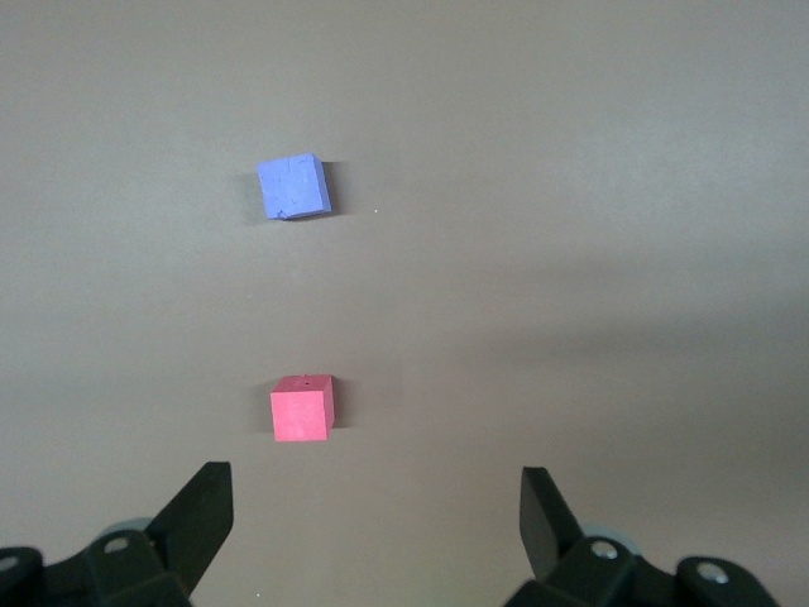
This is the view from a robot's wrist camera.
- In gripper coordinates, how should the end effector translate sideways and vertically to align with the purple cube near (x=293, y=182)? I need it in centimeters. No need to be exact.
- 11 cm left, 16 cm up.
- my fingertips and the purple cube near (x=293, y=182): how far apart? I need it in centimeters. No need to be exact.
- 41 cm.
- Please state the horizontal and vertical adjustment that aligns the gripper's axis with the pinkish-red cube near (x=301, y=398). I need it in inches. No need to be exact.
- 4 in left, 3 in down.
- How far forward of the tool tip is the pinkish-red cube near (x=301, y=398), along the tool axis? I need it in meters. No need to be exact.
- 0.38 m.
